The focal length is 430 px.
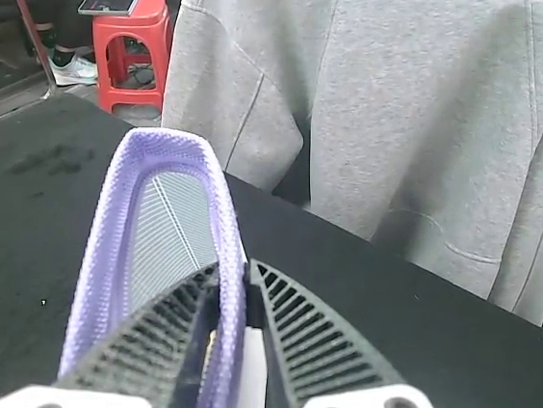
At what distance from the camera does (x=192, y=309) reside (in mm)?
117

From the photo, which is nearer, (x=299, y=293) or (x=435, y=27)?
(x=299, y=293)

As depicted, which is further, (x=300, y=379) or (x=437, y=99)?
(x=437, y=99)

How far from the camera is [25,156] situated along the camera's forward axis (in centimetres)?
63.0

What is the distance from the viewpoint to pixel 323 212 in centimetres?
62.6

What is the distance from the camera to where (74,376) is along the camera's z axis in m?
0.09

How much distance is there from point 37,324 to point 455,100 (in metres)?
0.51

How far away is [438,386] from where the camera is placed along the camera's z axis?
41.5 cm

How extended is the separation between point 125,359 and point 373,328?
0.40 m

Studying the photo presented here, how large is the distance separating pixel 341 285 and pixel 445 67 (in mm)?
268

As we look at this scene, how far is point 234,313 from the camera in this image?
0.420 feet

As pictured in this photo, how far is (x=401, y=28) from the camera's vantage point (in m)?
0.47

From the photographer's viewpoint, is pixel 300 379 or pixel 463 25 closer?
pixel 300 379

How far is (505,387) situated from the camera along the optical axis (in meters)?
0.41

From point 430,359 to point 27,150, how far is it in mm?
603

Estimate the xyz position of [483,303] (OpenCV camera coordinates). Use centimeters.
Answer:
(23.5, 11.0, 48.0)

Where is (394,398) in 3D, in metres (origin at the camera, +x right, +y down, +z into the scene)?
(0.023, 0.036, 0.081)

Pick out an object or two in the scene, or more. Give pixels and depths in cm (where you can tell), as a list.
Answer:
- grey cloth (374, 94): 51.3 cm
- red stool (134, 46)
